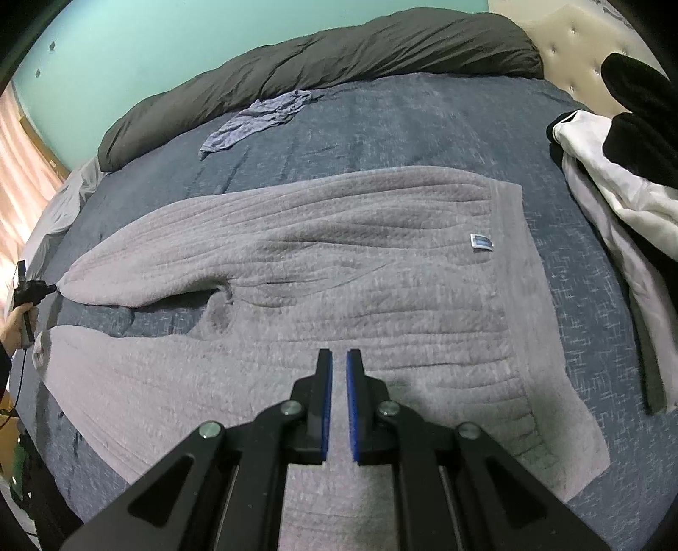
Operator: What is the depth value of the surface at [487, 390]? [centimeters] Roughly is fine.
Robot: 15 centimeters
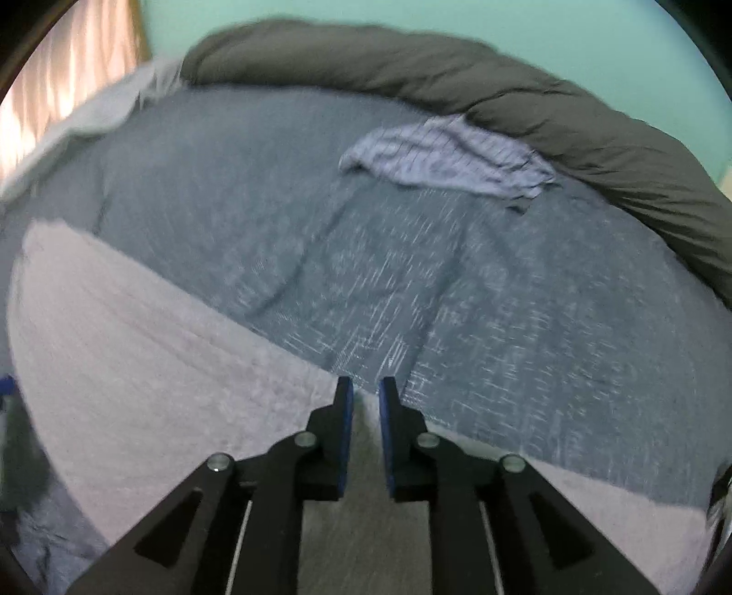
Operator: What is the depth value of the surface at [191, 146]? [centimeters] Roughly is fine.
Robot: 33 centimeters
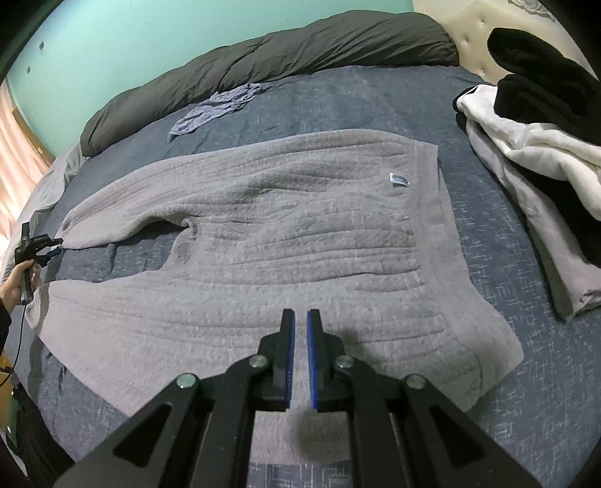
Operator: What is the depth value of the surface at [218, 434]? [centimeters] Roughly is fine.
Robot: 5 centimeters
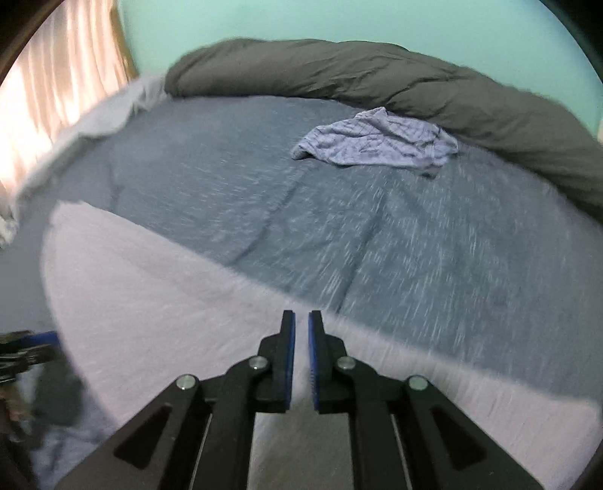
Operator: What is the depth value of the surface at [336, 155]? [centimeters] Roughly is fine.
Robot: 34 centimeters
